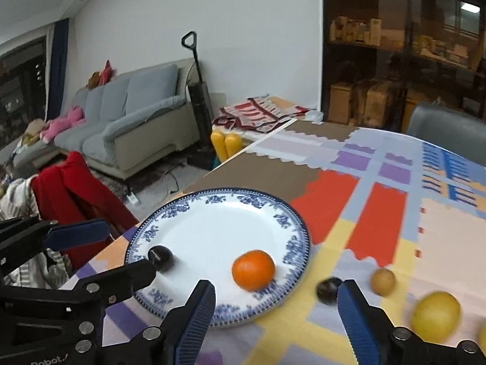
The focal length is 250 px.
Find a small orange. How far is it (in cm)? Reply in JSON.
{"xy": [253, 270], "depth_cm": 22.1}
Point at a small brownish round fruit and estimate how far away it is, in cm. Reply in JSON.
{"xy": [384, 281], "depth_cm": 22.2}
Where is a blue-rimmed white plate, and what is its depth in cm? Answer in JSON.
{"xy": [210, 227], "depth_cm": 31.2}
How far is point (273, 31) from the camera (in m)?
1.329
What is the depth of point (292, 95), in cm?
157.1
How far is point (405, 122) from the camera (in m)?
1.039
